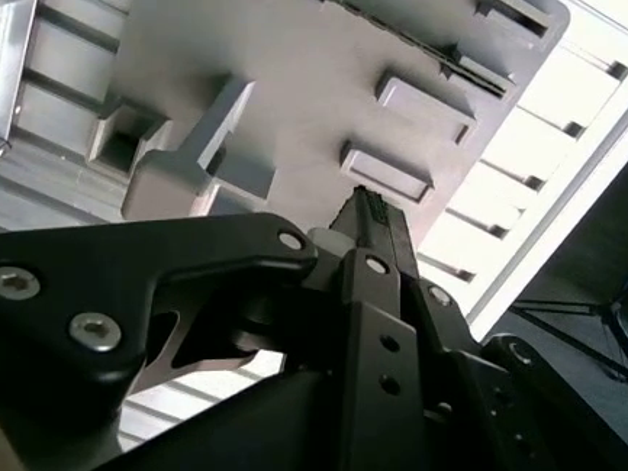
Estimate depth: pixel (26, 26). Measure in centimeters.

around 32.8 cm

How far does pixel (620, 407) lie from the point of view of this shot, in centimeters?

around 150.7 cm

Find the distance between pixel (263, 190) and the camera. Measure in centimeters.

around 33.9 cm

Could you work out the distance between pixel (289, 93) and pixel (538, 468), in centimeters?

around 28.8 cm

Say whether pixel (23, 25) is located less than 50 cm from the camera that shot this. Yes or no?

yes

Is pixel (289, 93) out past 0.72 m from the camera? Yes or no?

no

